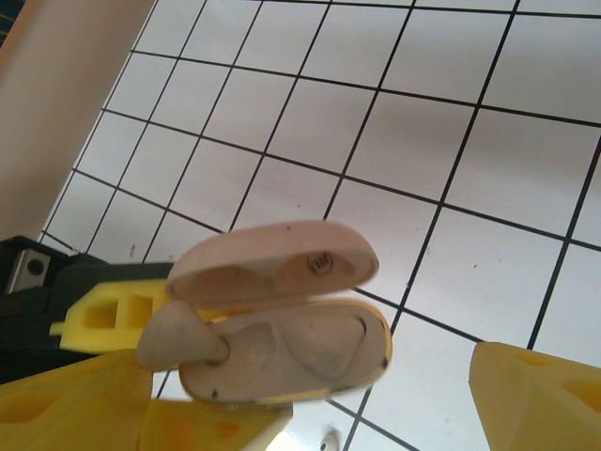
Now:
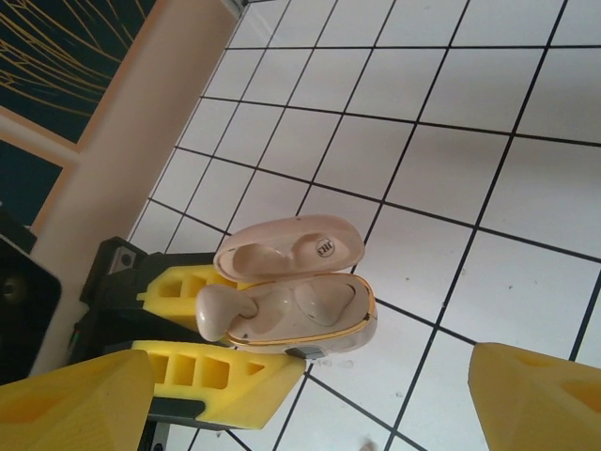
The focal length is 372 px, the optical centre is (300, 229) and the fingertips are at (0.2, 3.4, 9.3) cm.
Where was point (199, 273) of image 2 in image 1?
[143, 292]
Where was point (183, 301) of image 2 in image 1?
[119, 333]
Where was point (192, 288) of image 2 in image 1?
[132, 314]
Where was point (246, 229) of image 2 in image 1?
[216, 240]
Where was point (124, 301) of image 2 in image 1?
[31, 336]
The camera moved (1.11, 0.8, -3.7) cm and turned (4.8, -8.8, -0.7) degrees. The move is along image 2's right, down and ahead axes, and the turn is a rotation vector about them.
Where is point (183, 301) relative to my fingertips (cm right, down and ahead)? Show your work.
Match in image 1: (119, 333)
Lens distortion: small
Corrected for the turn = (119, 333) rotated by (-4.8, 8.8, 0.7) degrees = (180, 358)
Disparity in y = 358 − 301 = 57 px
Pixels from centre = 358 − 229 = 129 px
Depth = (focal length × move down − pixels from centre × move ahead) / disparity = (372 × 0.8 − 129 × (-3.7)) / 57 = (297.6 − (-477.3)) / 57 = 774.9 / 57 = 13.6 cm
Right of the camera = (x − centre x) × depth / focal length = (183 − 300) × 13.6 / 372 = -4.3 cm
Down from the camera = (y − centre y) × depth / focal length = (301 − 229) × 13.6 / 372 = 2.6 cm
From the fingertips = (right, down, depth) − fingertips = (-4.3, 2.6, 13.6) − (0.2, 3.4, 9.3) = (-4.5, -0.8, 4.3) cm
Is that point where the fingertips would close? no
